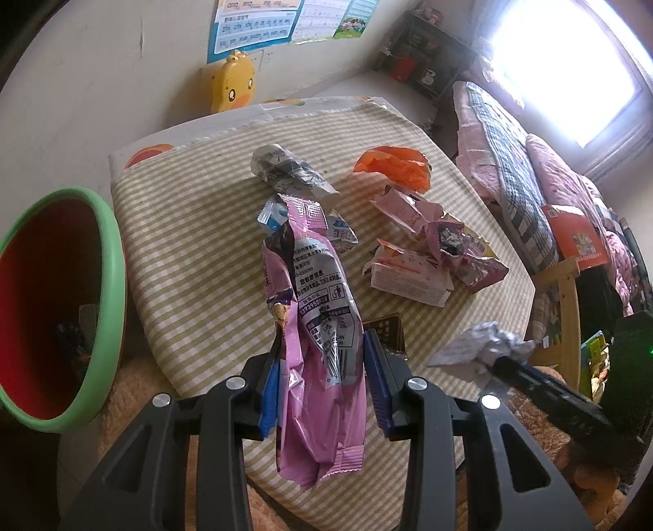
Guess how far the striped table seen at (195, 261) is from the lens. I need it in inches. Looks like 7.8 in.
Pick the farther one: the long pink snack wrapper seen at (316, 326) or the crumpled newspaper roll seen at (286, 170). The crumpled newspaper roll is the farther one.
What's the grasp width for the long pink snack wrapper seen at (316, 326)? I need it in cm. I'd say 3.5 cm.
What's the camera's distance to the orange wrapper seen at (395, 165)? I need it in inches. About 10.2 in from the camera.
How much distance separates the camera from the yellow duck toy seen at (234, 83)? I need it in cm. 47.4 cm or so.
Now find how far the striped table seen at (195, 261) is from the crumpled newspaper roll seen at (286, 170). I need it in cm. Somewhere around 11.8 cm.
